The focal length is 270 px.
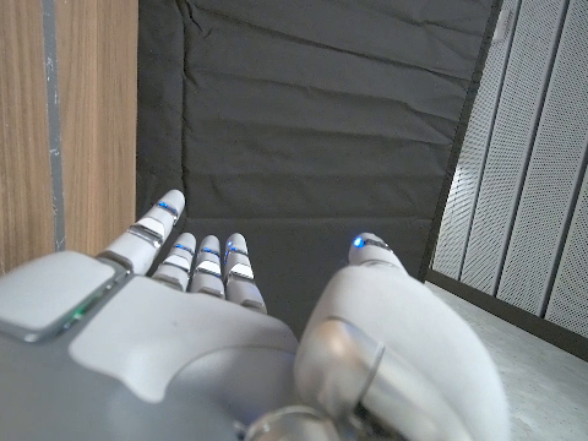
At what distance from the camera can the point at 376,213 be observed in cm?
79.3

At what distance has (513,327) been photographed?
1.308 metres

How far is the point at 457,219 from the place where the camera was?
5.321 ft

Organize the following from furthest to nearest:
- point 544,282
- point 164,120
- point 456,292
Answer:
point 456,292 → point 544,282 → point 164,120

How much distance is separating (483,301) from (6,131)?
5.822ft

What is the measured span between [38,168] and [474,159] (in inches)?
70.37

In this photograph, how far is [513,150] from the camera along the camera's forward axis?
1.391m

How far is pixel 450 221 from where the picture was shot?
65.33 inches

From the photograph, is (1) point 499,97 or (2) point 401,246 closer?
(2) point 401,246

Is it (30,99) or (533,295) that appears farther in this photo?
(533,295)

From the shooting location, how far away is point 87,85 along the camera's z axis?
0.255 m

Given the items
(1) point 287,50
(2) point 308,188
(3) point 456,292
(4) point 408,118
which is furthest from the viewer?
(3) point 456,292

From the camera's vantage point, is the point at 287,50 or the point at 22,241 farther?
the point at 287,50

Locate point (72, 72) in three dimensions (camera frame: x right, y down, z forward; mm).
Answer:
(-200, -124, 226)

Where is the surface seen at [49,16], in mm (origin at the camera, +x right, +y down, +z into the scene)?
(-186, -144, 189)

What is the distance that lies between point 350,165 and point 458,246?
1.181 metres

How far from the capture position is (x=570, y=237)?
1.194 m

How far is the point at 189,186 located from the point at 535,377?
1189mm

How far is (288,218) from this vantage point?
689mm

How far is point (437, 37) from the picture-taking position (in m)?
0.735

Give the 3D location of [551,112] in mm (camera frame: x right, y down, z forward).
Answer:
(1053, -413, 1275)

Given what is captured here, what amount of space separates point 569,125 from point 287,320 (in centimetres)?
133.4

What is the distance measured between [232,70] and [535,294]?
4.807 ft
